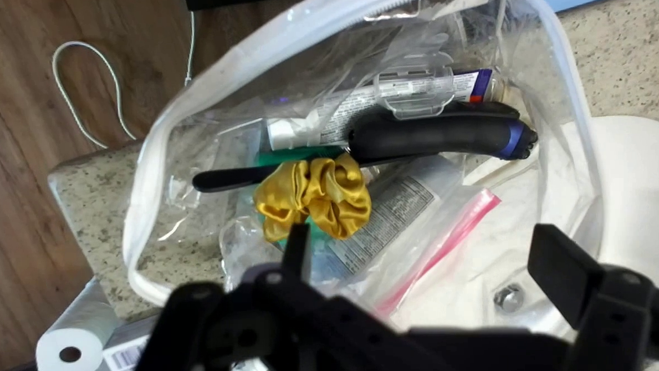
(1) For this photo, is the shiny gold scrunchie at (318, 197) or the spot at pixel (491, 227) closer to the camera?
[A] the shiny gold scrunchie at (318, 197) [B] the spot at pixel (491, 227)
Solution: A
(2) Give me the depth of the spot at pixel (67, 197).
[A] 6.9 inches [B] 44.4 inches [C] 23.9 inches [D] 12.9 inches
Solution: D
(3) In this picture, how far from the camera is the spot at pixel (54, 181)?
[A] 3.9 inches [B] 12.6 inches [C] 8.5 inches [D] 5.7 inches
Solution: B
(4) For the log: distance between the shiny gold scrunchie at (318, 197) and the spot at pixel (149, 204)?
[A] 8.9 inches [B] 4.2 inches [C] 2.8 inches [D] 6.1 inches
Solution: B
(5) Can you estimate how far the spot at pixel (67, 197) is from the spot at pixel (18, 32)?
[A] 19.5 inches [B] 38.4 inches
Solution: B
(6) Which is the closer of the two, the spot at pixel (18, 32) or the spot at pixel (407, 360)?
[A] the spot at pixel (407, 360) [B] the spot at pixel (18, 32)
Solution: A
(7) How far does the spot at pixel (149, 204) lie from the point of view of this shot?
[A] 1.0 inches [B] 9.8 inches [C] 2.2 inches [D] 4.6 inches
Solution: B
